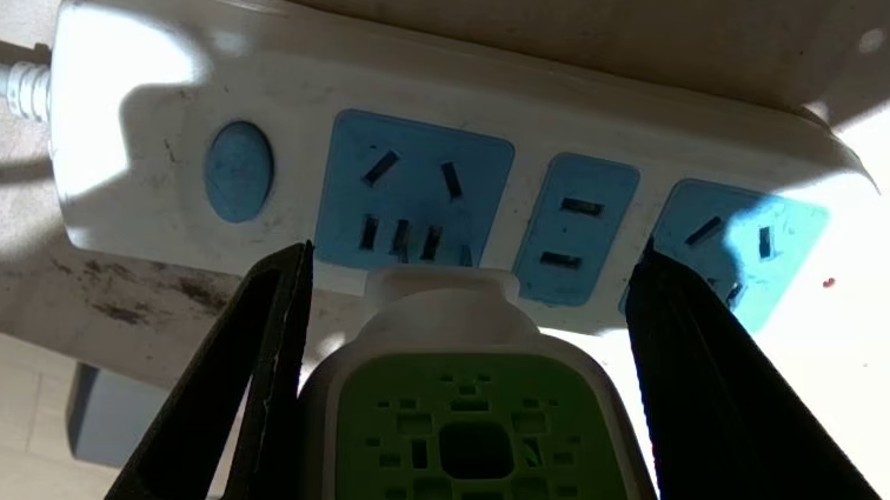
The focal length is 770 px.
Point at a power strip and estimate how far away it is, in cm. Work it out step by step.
Location: (418, 151)
Edge pixels: (51, 96), (818, 253)
Apparent span = √((818 - 51)² + (253 - 96)²) = 783 px
Physical span ≈ 15.4 cm
Depth = focal length · physical span / apparent span = 770 · 15.4 / 783 = 15.1 cm
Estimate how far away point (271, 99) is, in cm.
14.1
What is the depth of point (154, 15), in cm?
13.6
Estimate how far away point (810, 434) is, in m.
0.083
